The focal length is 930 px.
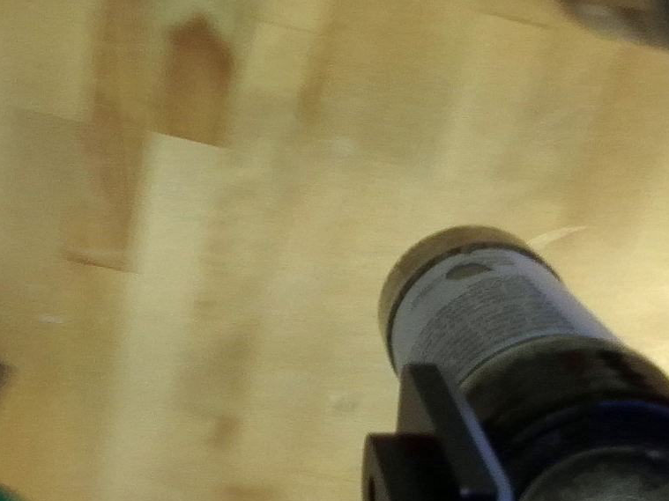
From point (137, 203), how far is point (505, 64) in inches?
6.05

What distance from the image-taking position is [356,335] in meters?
0.40

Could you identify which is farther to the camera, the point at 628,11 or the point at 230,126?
the point at 230,126

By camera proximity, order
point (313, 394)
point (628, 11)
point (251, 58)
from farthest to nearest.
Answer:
point (313, 394) > point (251, 58) > point (628, 11)

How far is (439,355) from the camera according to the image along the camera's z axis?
18.6 cm

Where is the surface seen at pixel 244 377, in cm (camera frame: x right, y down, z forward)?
(-4.0, 5.6, 40.6)

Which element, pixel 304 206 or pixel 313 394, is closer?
pixel 304 206

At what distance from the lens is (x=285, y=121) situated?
0.37m

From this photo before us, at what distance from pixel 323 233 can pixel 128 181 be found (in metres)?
0.08

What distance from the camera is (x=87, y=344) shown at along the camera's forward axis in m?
0.40

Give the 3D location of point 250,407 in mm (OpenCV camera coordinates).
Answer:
(-38, 71, 411)

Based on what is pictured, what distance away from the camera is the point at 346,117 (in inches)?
14.75

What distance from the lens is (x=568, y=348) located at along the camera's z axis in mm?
167

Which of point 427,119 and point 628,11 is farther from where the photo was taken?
point 427,119

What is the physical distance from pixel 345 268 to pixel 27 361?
14.6cm

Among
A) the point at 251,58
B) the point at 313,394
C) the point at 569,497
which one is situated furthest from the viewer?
the point at 313,394

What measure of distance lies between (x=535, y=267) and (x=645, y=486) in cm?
7.7

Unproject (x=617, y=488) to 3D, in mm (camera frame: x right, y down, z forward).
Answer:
(44, 37, 147)

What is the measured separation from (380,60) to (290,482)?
0.19 meters

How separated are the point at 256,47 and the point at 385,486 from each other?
0.26m

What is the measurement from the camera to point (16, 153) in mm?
370

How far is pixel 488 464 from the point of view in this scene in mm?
125

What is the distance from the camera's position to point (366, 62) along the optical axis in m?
0.37
